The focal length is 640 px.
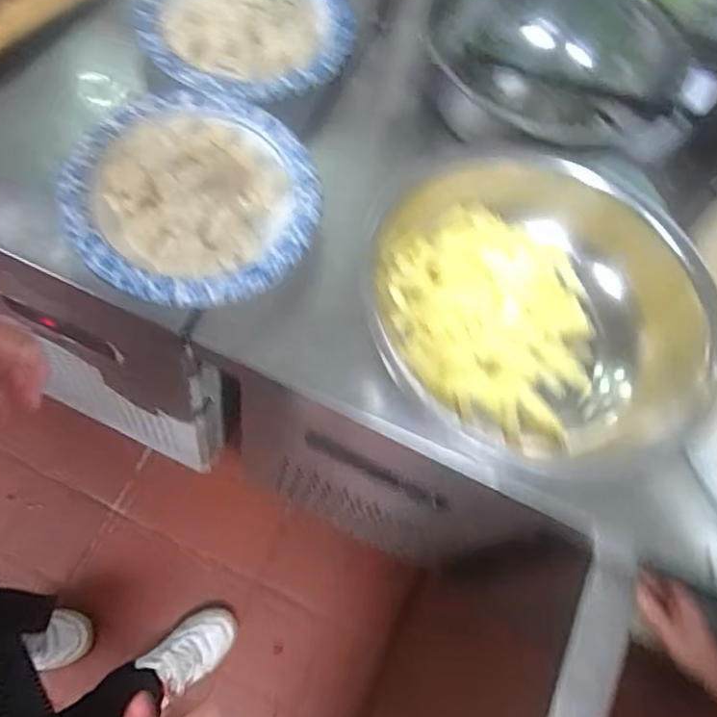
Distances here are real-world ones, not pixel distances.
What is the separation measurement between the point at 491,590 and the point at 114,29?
0.998 metres

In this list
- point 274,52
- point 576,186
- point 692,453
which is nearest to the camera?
point 692,453

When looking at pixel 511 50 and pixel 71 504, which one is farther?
pixel 71 504

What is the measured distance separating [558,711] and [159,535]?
79.9 cm

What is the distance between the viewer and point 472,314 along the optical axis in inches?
21.95

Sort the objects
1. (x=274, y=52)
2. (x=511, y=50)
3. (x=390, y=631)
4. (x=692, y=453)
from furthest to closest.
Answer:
(x=390, y=631) > (x=511, y=50) > (x=274, y=52) > (x=692, y=453)

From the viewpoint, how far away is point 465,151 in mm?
588

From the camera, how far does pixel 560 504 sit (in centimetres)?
51.7

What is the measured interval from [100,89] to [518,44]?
1.474ft

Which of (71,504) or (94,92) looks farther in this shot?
(71,504)

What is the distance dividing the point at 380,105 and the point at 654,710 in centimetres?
96.6

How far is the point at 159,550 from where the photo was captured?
1.160 metres

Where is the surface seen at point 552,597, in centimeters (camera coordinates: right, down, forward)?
(30.1, 36.9, 108.7)

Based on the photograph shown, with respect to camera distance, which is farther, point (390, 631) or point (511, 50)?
point (390, 631)

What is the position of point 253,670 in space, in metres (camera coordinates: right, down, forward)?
(-0.182, 0.518, 1.128)

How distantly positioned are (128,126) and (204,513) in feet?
2.702

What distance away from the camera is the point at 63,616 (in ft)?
3.539

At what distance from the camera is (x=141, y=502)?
3.857 ft

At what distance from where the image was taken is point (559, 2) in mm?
651

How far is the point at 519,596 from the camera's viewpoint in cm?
110.7

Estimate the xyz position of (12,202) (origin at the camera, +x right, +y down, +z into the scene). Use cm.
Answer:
(-31.0, -14.0, 53.5)

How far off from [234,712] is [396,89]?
1005mm

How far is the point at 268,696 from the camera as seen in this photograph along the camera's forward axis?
111.5 cm
